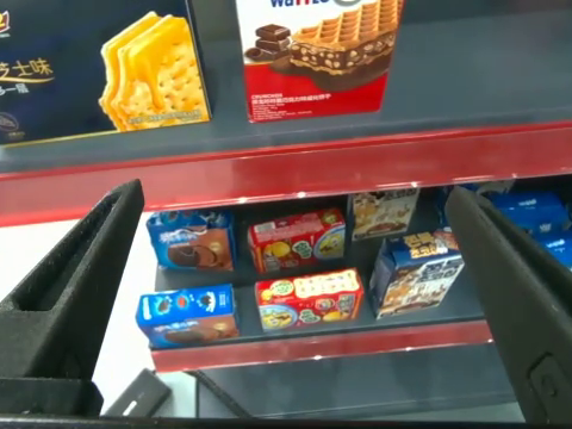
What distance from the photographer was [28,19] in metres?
0.21

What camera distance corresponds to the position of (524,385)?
0.09 meters

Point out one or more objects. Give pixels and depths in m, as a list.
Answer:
- cracker box [79, 66]: 0.238 m

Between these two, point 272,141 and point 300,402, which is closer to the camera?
point 272,141

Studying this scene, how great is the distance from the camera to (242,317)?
0.60 m

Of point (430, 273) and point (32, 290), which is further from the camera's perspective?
point (430, 273)

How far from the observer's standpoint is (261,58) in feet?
0.79

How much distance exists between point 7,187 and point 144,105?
4.59 inches

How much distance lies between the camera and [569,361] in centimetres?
7.6

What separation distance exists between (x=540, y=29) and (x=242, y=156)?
1.004ft

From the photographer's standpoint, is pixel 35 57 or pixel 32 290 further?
pixel 35 57

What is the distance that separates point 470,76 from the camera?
319 mm

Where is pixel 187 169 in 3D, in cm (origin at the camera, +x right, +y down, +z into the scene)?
(-6.8, -3.1, 27.1)

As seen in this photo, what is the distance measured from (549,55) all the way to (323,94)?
21.5cm

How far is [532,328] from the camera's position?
0.09 meters

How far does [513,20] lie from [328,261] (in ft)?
1.32

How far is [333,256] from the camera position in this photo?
64.7 centimetres

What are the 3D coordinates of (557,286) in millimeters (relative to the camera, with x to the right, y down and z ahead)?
(59, 16, 89)
